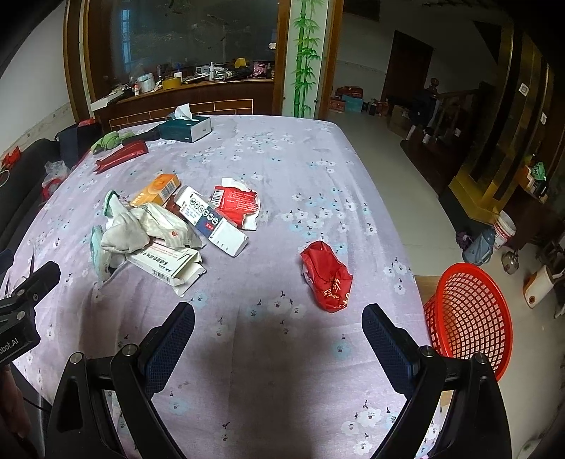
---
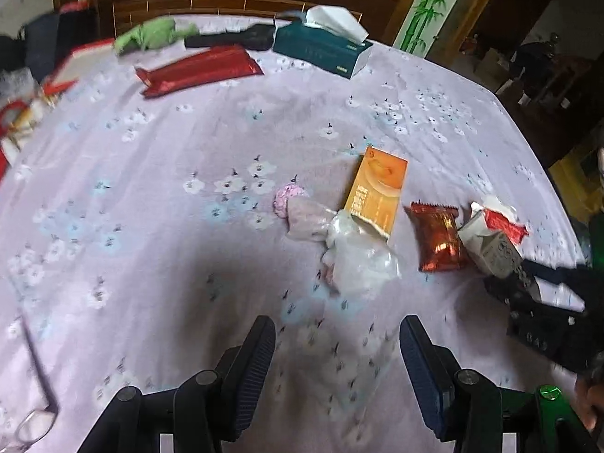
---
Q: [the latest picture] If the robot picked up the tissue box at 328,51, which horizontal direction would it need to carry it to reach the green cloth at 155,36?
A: left
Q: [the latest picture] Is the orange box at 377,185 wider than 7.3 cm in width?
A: no
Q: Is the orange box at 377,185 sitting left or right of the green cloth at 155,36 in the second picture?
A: right
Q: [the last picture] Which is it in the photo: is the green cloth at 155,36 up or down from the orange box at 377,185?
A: up
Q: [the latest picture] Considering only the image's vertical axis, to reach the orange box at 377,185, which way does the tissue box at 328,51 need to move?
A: down
